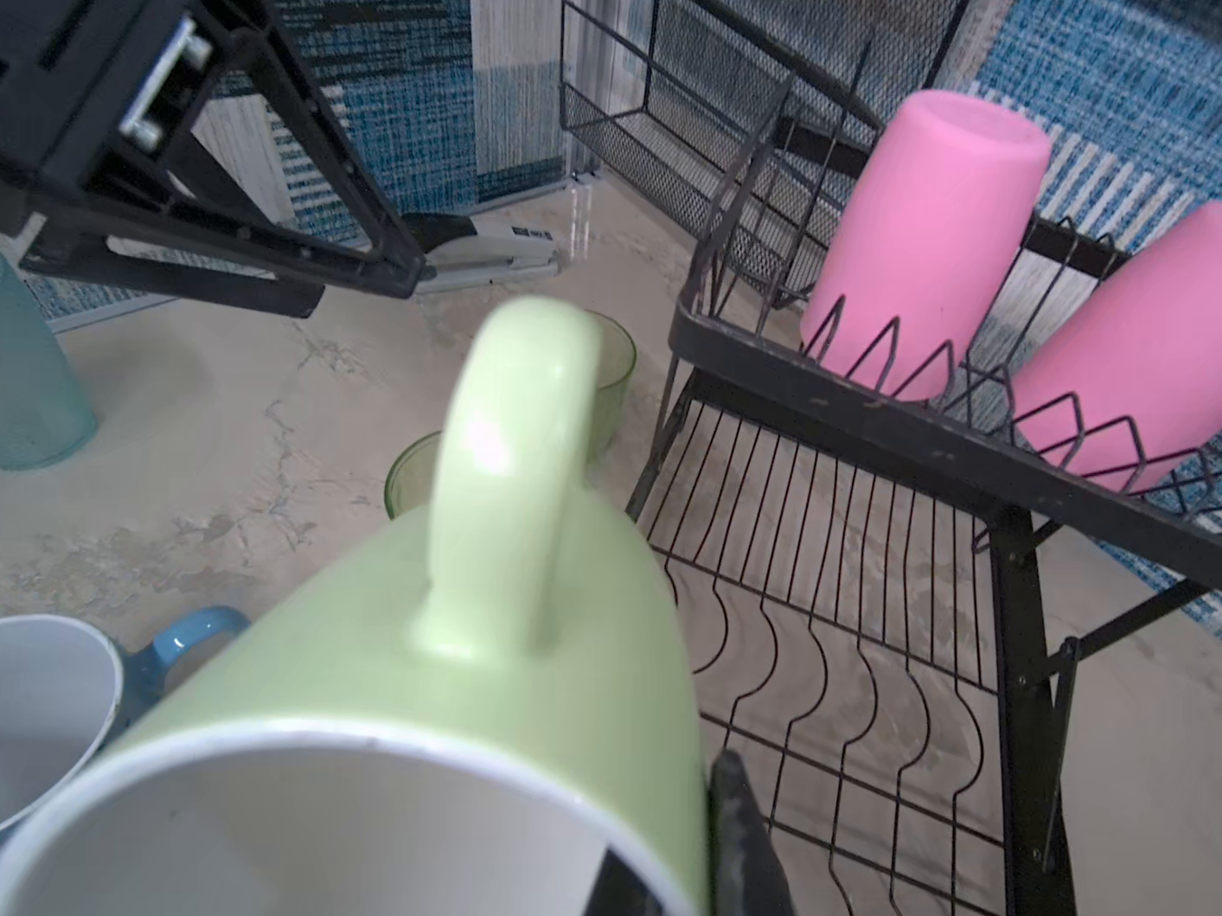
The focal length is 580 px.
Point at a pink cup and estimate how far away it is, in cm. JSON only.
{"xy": [933, 223], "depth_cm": 23.2}
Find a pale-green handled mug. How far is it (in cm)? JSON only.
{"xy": [386, 735], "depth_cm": 5.9}
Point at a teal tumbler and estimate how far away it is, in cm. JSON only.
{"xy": [5, 418], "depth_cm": 34.5}
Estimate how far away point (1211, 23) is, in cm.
38.2
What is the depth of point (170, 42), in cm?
12.2
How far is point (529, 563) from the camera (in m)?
0.07
